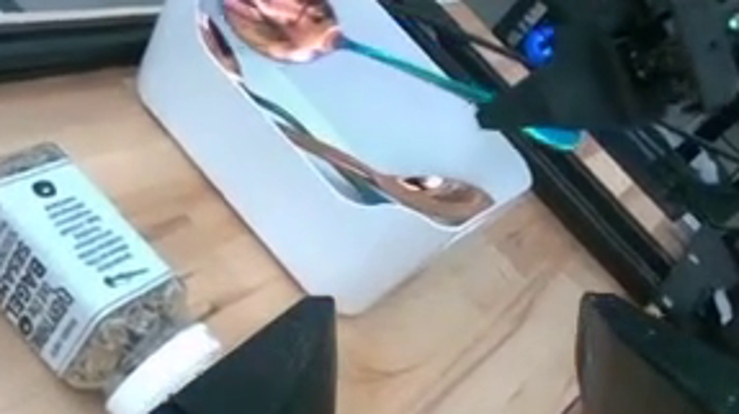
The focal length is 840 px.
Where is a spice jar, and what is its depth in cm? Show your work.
Pixel: (73, 273)
Opposite edges: (18, 331), (136, 227)
Apparent size = √((136 - 18)² + (331 - 227)²) = 157 px
Actual size ≈ 5.6 cm
Depth = focal length · actual size / apparent size = 840 · 5.6 / 157 = 30.0 cm
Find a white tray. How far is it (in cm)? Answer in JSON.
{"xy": [312, 207], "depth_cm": 40.0}
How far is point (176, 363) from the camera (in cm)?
29.5
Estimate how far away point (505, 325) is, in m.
0.514
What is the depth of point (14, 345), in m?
0.306
